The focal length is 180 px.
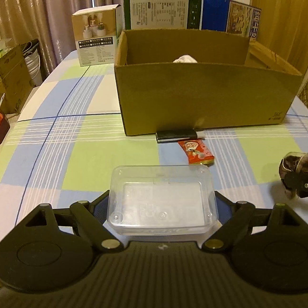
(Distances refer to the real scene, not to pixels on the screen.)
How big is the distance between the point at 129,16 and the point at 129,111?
31.1cm

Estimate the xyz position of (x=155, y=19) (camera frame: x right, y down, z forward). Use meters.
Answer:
(-0.003, -0.349, 0.365)

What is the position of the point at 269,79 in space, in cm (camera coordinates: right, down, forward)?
(18.3, -12.0, 22.1)

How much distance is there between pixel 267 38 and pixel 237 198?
785mm

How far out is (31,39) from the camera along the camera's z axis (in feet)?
3.471

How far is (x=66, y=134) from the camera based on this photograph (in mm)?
304

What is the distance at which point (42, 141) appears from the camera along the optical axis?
0.296 metres

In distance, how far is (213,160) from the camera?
25.2 cm

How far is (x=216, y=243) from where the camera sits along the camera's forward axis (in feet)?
0.196

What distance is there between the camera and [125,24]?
1.222ft

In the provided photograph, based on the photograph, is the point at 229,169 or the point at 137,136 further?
the point at 137,136

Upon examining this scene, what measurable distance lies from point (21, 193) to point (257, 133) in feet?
1.431

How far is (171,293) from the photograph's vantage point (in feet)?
0.125

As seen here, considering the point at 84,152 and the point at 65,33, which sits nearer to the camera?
the point at 84,152

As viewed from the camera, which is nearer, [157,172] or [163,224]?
[163,224]

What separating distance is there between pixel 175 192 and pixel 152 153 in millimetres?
148

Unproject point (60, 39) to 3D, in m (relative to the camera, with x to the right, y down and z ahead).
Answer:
(-0.831, -0.978, 1.142)

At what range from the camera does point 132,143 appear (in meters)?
0.287

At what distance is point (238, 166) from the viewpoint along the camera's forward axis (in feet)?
0.836

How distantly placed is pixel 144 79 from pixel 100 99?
0.191 metres

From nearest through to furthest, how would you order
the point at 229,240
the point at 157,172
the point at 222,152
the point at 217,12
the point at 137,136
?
the point at 229,240 → the point at 157,172 → the point at 222,152 → the point at 137,136 → the point at 217,12

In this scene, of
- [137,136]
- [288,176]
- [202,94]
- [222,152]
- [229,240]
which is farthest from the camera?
[137,136]

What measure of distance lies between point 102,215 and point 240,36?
482 millimetres
